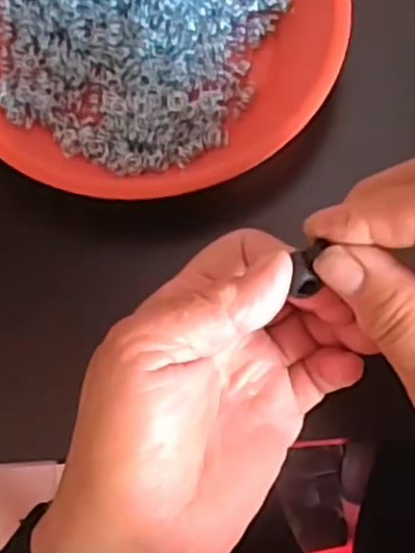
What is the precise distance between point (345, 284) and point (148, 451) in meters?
0.079

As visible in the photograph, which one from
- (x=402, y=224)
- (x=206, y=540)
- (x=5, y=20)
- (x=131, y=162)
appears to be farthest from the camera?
(x=5, y=20)

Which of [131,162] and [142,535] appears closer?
[142,535]

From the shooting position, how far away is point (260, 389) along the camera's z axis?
260 millimetres

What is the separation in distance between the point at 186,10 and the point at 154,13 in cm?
1.6

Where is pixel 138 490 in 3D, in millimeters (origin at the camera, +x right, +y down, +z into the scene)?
(-21, 65, 211)

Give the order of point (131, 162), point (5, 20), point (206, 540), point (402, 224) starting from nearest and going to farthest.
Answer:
point (402, 224)
point (206, 540)
point (131, 162)
point (5, 20)

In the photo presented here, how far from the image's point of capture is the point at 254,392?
259 mm

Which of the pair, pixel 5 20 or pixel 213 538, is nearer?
pixel 213 538

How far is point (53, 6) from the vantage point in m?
0.373

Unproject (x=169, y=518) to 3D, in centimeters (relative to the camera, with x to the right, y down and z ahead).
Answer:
(-1.2, 7.6, 21.6)

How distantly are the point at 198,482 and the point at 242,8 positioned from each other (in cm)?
24.9

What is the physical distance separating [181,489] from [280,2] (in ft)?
0.857

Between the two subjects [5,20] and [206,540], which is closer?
[206,540]

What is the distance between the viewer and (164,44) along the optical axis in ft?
1.190

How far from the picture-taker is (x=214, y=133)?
1.143 feet

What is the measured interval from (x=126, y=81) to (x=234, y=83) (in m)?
0.053

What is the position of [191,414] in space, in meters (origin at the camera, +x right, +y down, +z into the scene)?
(-0.005, 0.043, 0.218)

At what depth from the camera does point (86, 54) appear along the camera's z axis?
0.370m

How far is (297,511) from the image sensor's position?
36.92 inches

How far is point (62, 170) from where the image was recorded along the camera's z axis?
0.336m

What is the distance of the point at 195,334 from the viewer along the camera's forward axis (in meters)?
0.220
